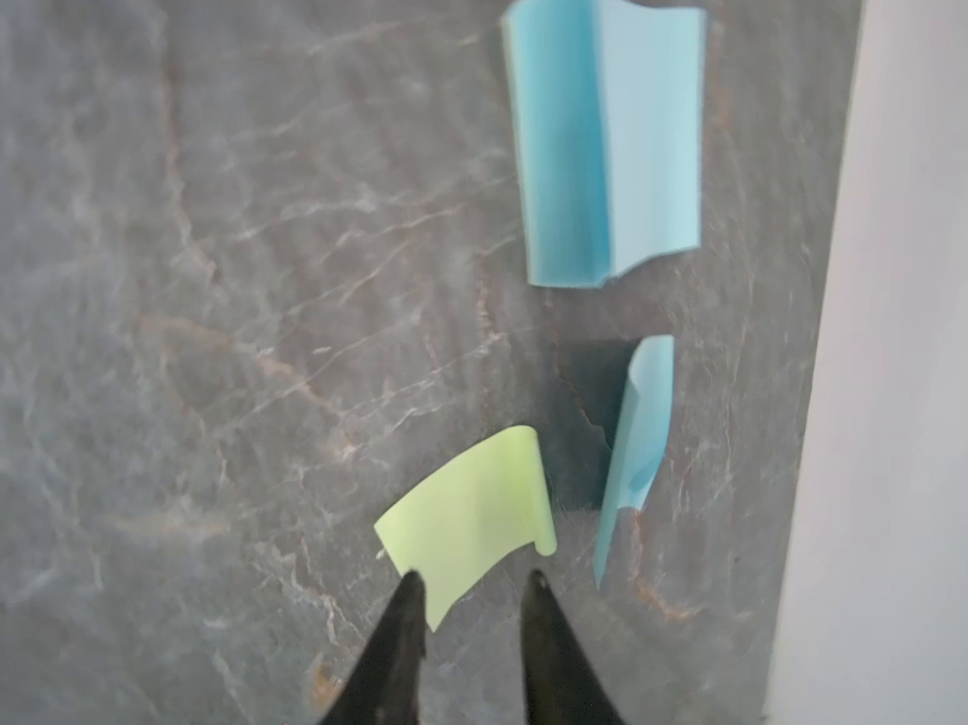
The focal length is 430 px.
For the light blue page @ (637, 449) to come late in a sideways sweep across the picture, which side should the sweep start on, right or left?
left
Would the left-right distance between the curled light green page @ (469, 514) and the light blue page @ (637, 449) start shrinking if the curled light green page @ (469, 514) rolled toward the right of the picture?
yes
